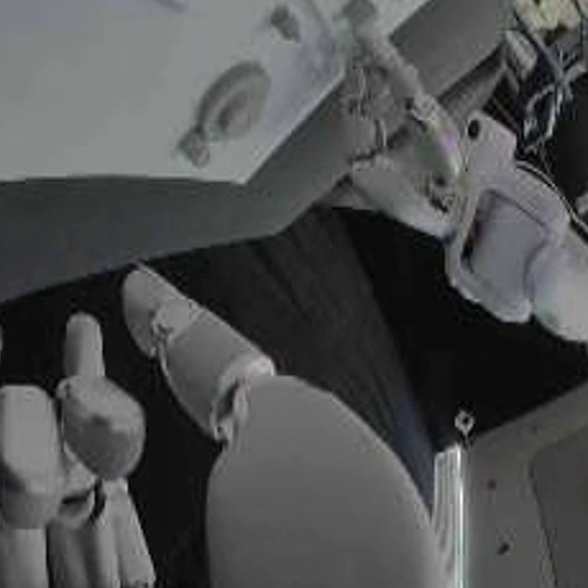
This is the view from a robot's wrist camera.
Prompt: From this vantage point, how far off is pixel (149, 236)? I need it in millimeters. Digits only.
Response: 363

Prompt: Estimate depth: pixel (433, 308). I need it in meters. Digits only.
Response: 2.195

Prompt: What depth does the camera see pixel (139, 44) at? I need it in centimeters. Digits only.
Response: 15.5

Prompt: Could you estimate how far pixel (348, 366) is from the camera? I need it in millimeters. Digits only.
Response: 1592

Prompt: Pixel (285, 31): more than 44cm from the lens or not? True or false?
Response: False

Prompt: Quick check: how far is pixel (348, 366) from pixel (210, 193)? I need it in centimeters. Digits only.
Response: 130.0

